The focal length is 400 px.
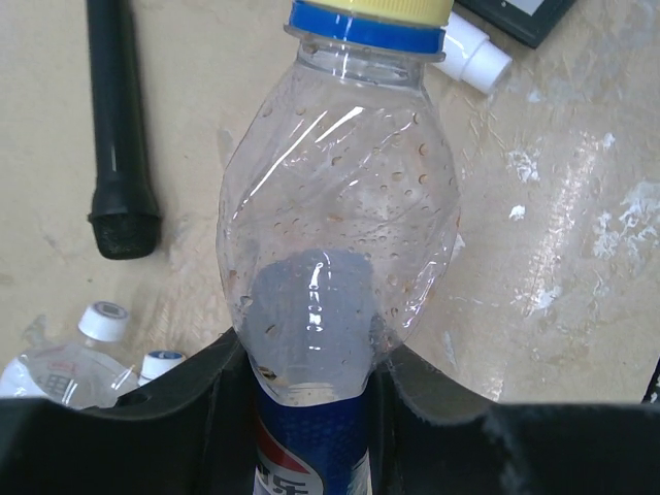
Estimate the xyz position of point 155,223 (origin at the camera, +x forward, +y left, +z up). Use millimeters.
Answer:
(311, 141, 21)

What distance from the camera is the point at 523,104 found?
0.870ft

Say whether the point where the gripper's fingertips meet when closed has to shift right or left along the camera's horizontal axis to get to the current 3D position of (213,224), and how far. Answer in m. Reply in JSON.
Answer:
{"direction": "left", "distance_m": 0.089}

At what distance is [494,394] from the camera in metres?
0.266

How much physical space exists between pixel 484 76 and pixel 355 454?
9.16 inches

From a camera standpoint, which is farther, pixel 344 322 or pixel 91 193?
pixel 91 193

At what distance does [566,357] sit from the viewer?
0.840 feet

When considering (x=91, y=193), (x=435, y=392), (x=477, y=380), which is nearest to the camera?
(x=435, y=392)

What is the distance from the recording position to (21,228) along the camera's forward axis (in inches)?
14.37

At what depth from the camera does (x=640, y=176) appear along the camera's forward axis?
9.76 inches

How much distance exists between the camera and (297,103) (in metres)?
0.079

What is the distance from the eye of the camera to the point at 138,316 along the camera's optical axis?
0.333 meters

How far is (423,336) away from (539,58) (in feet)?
0.661

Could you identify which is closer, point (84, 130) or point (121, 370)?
point (121, 370)

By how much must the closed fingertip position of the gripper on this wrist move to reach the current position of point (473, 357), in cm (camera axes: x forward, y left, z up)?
(12.1, -10.1, -4.7)

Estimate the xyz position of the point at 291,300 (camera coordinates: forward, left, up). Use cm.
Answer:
(8.6, 1.0, -1.1)

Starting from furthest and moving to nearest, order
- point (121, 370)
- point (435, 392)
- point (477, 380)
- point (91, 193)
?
point (91, 193) > point (121, 370) > point (477, 380) > point (435, 392)

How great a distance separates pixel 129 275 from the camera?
1.102 feet

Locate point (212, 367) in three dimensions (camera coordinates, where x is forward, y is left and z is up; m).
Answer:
(0.090, 0.028, -0.026)

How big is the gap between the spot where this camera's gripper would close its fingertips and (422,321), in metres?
0.149

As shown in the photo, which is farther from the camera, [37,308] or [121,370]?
[37,308]

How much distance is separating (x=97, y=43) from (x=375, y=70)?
0.333 meters

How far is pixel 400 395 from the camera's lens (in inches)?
2.91

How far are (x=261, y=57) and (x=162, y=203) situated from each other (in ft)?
0.464

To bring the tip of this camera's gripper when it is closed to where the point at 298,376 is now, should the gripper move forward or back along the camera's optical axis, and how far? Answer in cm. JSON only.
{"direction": "back", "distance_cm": 5.7}

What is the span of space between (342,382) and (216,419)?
0.100 feet

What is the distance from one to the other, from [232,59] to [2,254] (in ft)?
0.921
